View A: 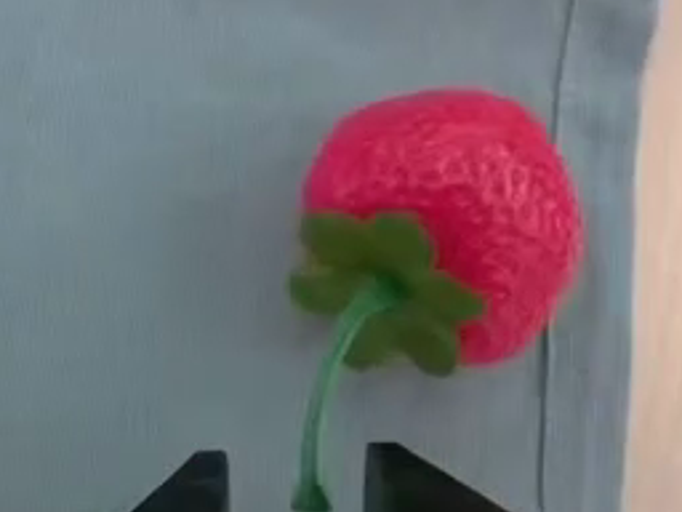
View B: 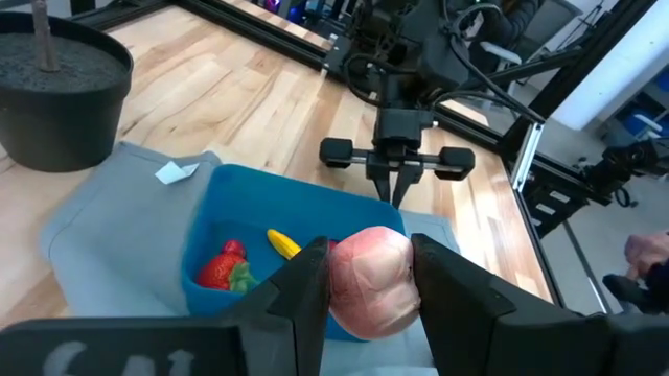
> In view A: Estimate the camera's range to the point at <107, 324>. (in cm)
around 13.1 cm
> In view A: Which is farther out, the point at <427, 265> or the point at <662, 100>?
the point at <662, 100>
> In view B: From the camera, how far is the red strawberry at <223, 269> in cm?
around 29.4 cm
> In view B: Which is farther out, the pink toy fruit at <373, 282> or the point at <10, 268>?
the point at <10, 268>
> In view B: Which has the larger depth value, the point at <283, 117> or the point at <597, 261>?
the point at <597, 261>
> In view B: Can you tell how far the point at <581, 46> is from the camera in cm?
around 58.7 cm
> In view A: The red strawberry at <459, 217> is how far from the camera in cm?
around 11.4 cm
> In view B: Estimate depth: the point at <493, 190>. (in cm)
around 61.8 cm
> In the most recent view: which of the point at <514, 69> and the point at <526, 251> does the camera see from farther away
the point at <514, 69>
